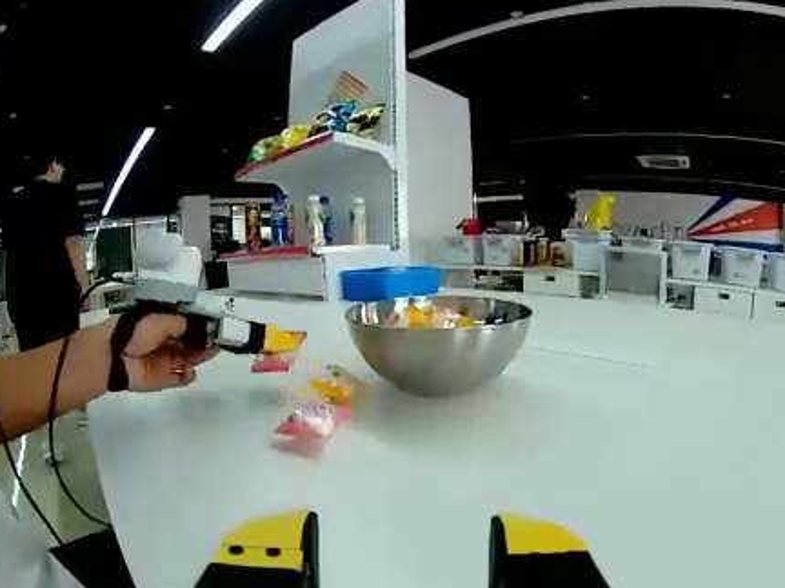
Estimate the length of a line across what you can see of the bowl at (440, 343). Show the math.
Physical span: about 15.4 cm
Edge pixels: (360, 351), (522, 342)
Span in pixels = sqrt((522 - 360)^2 + (351 - 342)^2) = 162 px
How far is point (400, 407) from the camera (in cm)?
38.3
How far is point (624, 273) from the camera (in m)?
2.11
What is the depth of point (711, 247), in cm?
174.2
